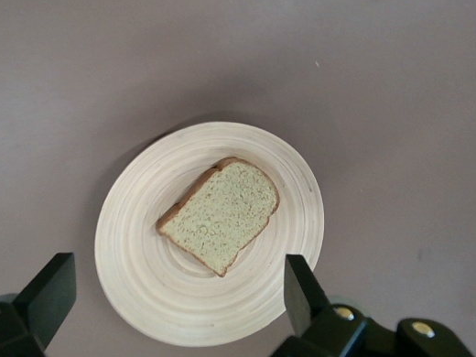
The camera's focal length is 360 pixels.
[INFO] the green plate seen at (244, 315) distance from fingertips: no green plate visible
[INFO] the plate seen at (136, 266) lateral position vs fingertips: 7.5cm to the left
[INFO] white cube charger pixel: not in the image
